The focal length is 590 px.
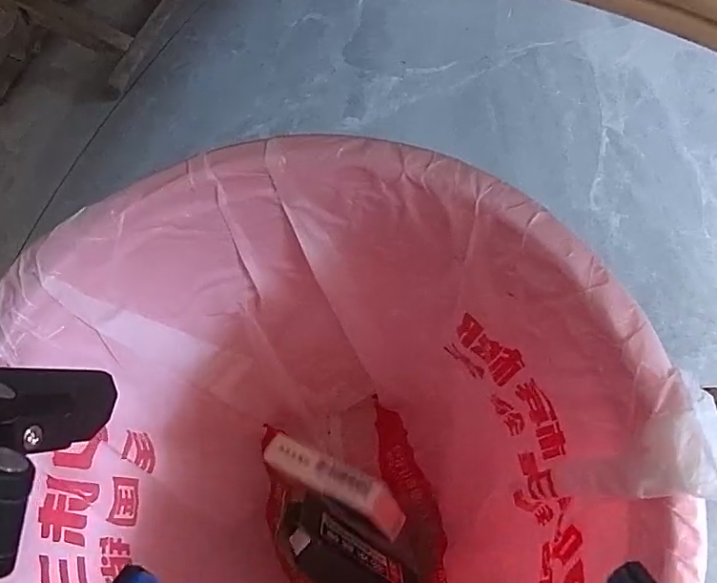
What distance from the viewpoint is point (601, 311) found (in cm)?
15.6

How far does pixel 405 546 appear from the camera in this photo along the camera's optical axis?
1.200 ft

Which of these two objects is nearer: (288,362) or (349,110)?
(288,362)

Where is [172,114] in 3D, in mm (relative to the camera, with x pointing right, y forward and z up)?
(-195, 584, 193)

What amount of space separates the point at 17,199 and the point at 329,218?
21.21 inches

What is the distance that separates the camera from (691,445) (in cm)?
13.1

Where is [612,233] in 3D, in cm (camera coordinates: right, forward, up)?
(20.9, 45.6, 5.5)

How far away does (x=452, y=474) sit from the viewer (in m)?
0.34

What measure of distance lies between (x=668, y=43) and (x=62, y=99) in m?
0.70

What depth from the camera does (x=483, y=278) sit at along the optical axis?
0.657 ft

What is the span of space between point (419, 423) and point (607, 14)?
50.2 cm

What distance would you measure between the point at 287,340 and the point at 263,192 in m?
0.12

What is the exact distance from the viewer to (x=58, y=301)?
0.20 metres

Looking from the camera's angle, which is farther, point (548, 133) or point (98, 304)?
point (548, 133)

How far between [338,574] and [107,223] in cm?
25.9

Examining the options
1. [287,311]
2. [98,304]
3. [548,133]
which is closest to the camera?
[98,304]

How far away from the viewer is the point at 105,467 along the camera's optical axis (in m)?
0.24

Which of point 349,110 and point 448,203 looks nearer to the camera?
point 448,203

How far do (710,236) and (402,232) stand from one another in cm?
37.2

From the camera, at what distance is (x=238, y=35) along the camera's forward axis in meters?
0.62

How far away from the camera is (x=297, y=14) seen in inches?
24.27

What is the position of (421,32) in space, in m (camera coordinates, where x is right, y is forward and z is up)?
(0.063, 0.575, 0.276)

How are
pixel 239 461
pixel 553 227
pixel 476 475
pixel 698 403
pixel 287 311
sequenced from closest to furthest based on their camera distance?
pixel 698 403 → pixel 553 227 → pixel 287 311 → pixel 476 475 → pixel 239 461
